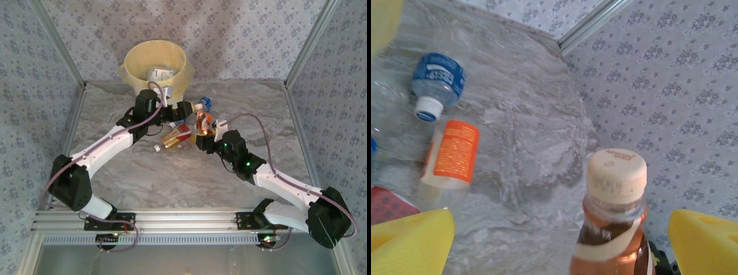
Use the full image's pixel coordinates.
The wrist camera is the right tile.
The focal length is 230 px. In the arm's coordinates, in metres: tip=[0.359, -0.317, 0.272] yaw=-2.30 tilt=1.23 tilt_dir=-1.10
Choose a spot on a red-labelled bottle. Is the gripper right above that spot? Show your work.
Red-labelled bottle: pixel (388, 206)
Going straight down, the gripper lands at: (391, 267)
Offset right in the picture ≈ -0.035 m
Offset up in the picture ≈ 0.041 m
Picture right, in the arm's axes = (cos(yaw), sin(yaw)) = (cos(-2.30), sin(-2.30)) = (-0.666, -0.746)
Picture up, in the arm's axes = (-sin(yaw), cos(yaw)) = (0.746, -0.666)
Move = offset right × picture right + offset up × picture up = -0.035 × (-0.666, -0.746) + 0.041 × (0.746, -0.666) = (0.054, -0.001) m
Target = tip + move = (0.359, -0.317) + (0.054, -0.001) = (0.413, -0.318) m
Length of the move = √(0.054² + (-0.001)²) = 0.054 m
Lined up (within 0.02 m)? 0.054 ≥ 0.02, so no
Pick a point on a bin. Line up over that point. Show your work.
Bin: pixel (382, 17)
Going straight down, the gripper lands at: (391, 267)
Offset right in the picture ≈ -0.094 m
Offset up in the picture ≈ 0.101 m
Picture right, in the arm's axes = (cos(yaw), sin(yaw)) = (cos(-2.30), sin(-2.30)) = (-0.666, -0.746)
Picture up, in the arm's axes = (-sin(yaw), cos(yaw)) = (0.746, -0.666)
Move = offset right × picture right + offset up × picture up = -0.094 × (-0.666, -0.746) + 0.101 × (0.746, -0.666) = (0.138, 0.003) m
Target = tip + move = (0.359, -0.317) + (0.138, 0.003) = (0.497, -0.314) m
Length of the move = √(0.138² + 0.003²) = 0.138 m
Already lined up (within 0.02 m)? 0.138 ≥ 0.02, so no
